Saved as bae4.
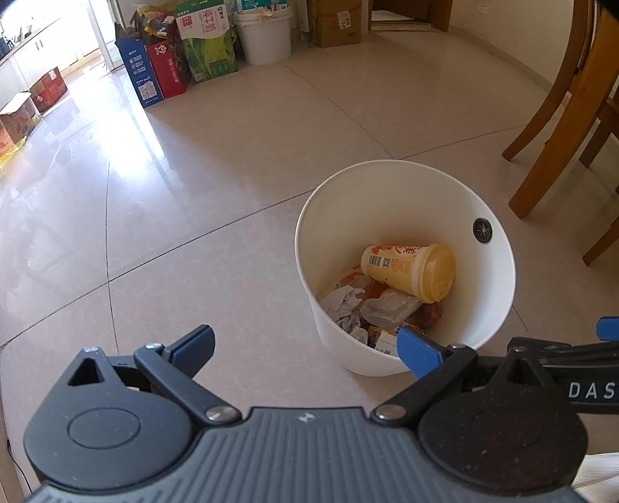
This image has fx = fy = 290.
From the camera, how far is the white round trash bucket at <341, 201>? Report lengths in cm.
35.1 cm
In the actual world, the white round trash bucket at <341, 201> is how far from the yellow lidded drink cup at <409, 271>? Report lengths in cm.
13.1 cm
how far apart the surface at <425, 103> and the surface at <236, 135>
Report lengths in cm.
66.6 cm
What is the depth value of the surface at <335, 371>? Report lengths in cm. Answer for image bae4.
46.3 cm
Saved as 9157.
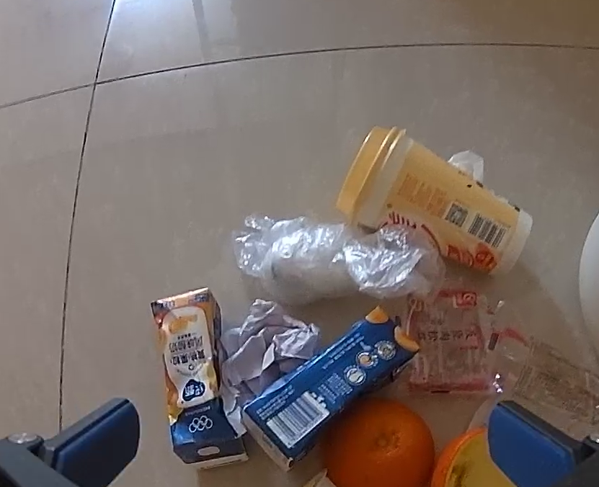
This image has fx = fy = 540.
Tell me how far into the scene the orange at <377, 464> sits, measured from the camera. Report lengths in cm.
31.2 cm
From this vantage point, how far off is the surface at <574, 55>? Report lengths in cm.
53.6 cm
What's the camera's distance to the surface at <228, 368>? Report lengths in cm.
35.5 cm
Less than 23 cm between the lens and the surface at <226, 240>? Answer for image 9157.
no
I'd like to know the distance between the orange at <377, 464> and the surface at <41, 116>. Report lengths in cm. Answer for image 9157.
47.8 cm
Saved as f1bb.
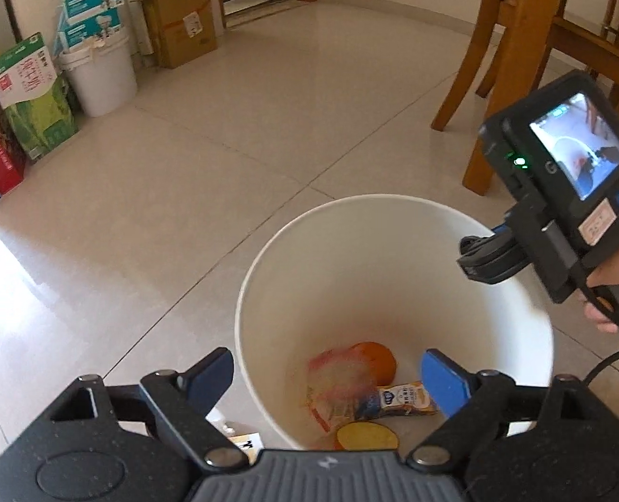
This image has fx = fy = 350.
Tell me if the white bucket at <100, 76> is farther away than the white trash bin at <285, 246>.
yes
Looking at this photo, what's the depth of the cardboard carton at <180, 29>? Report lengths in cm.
109.1 cm
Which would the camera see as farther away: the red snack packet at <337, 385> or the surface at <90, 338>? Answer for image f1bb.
the surface at <90, 338>
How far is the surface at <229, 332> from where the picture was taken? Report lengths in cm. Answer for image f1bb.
52.2 cm
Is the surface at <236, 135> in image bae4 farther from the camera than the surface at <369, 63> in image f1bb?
no
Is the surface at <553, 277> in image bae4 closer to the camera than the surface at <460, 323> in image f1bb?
no
